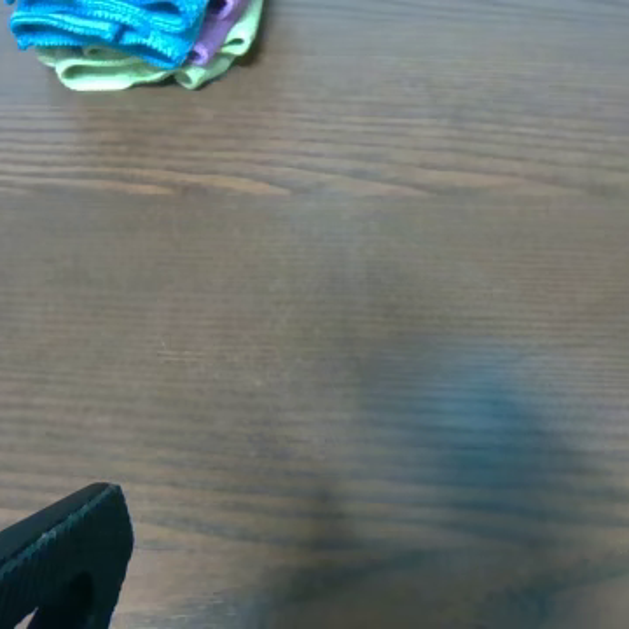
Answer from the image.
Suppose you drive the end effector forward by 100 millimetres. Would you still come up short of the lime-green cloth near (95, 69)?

yep

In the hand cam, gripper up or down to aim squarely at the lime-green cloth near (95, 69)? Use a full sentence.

Seen from the hand camera, aiming at the lime-green cloth near (95, 69) calls for a shift up.

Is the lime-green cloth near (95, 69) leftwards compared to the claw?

yep

